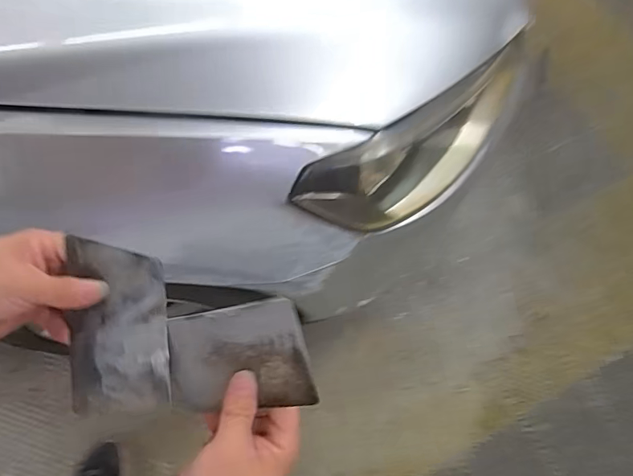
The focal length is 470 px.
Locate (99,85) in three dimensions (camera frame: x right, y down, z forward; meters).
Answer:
(-0.232, -0.162, 0.502)

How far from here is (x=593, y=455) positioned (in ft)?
3.737

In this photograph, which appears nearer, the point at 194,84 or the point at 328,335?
the point at 194,84

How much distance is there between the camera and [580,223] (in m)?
1.372

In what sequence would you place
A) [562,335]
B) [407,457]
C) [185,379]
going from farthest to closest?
[562,335]
[407,457]
[185,379]

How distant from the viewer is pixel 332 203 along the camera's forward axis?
0.633 meters

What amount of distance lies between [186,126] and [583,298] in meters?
1.205

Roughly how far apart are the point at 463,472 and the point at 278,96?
998mm

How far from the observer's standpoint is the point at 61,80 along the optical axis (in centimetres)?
48.4

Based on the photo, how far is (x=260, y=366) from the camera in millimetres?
320

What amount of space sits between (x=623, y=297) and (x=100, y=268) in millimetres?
1372

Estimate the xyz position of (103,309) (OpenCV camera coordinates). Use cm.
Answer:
(-16.0, 5.3, 35.3)

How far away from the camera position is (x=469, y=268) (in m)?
1.337

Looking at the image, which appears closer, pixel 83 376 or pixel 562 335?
pixel 83 376

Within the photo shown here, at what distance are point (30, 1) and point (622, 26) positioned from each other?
2158 millimetres

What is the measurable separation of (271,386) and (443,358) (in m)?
1.007

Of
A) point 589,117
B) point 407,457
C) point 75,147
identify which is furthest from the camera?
point 589,117

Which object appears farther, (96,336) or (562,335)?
(562,335)

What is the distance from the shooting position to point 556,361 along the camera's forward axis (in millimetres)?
1232

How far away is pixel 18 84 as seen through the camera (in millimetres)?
475

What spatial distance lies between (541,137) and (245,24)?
4.092 ft

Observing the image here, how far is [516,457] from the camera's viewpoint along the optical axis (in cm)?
113.9

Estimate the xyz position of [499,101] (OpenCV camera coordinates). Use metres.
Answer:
(0.322, -0.240, 0.830)
